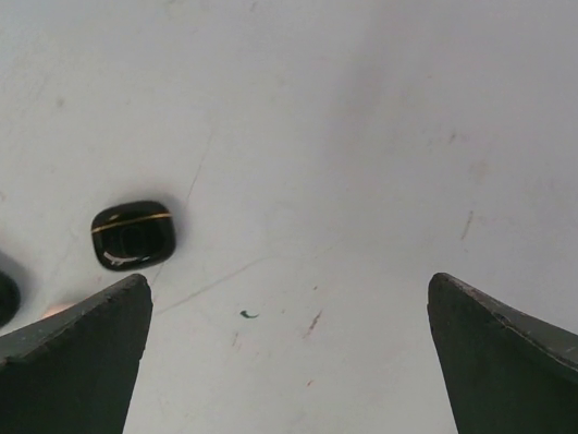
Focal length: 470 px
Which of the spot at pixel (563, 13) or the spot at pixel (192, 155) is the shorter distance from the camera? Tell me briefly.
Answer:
The spot at pixel (192, 155) is in front.
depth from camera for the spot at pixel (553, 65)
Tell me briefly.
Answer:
0.41 m, roughly.
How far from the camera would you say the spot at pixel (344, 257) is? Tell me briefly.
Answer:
0.34 m or so.
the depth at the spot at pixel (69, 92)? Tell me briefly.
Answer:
It's roughly 0.34 m from the lens.
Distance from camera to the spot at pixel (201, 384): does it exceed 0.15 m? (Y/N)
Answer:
Y
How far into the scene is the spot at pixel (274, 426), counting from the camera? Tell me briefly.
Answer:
Looks like 0.31 m.
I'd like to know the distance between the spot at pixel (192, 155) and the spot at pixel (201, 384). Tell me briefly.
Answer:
0.16 m or so.
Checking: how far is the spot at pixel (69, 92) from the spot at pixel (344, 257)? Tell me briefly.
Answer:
0.23 m
